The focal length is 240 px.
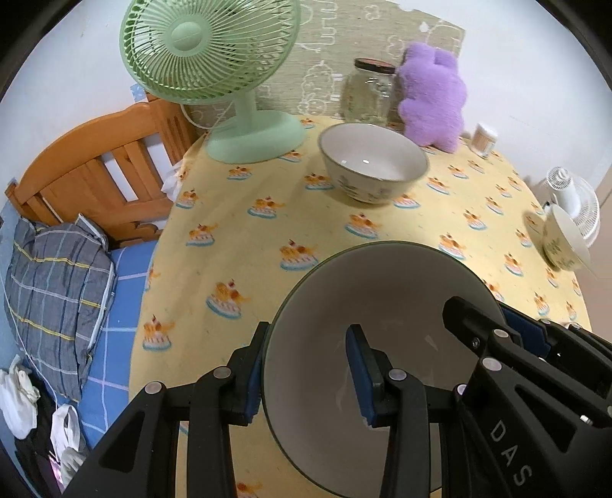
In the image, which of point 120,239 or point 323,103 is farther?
point 120,239

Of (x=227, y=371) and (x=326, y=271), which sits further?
(x=326, y=271)

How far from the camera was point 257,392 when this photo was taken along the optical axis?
0.080 metres

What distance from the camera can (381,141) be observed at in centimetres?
26.8

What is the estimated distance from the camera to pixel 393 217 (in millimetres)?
272

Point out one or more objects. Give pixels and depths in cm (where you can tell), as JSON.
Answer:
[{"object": "held bowl", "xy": [344, 345]}, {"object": "far-edge green fan", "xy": [209, 52]}, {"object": "table", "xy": [237, 215], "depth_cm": 26.8}]

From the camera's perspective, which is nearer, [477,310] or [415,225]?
[477,310]

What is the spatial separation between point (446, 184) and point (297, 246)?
0.881 feet

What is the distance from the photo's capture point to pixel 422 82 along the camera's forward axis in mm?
285

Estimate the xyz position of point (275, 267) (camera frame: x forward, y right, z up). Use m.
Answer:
(0.233, -0.033, 0.000)

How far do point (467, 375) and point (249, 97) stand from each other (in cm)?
41.8

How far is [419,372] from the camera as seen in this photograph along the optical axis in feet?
0.437

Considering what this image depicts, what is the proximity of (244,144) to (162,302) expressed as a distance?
264mm

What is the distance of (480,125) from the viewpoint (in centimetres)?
34.6

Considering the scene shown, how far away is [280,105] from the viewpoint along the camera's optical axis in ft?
1.325

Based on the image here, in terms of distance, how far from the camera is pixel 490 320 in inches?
3.16

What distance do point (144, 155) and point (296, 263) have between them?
510 millimetres

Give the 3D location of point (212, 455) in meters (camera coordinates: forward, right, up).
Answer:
(0.040, -0.024, -0.046)
